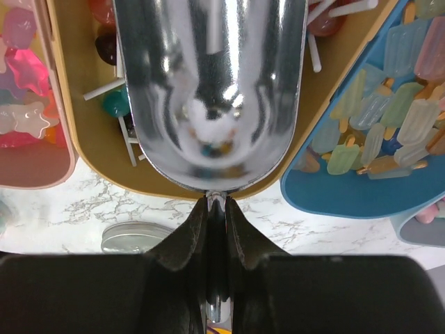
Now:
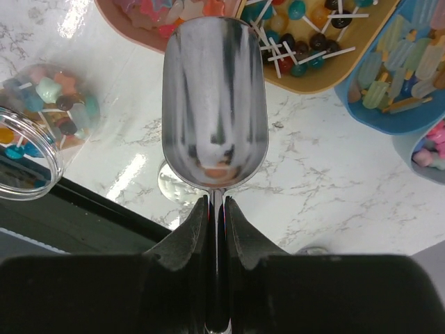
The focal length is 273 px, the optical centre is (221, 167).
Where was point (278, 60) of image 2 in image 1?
hidden
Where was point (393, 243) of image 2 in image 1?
hidden
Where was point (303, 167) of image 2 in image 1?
[270, 222]
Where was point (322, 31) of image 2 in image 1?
hidden
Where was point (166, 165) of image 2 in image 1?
[105, 241]
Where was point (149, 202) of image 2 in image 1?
hidden
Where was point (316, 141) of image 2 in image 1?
[278, 201]
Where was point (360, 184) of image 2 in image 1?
[347, 228]
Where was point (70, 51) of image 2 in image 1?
out of view
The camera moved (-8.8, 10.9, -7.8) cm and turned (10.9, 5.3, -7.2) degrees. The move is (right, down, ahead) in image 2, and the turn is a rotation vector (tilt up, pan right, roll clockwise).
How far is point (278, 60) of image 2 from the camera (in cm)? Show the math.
Match in image 1: hidden, so can't triangulate
Depth by eye ≈ 23.4 cm
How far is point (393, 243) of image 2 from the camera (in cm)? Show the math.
Match in image 1: hidden, so can't triangulate
Depth by eye ≈ 43.0 cm
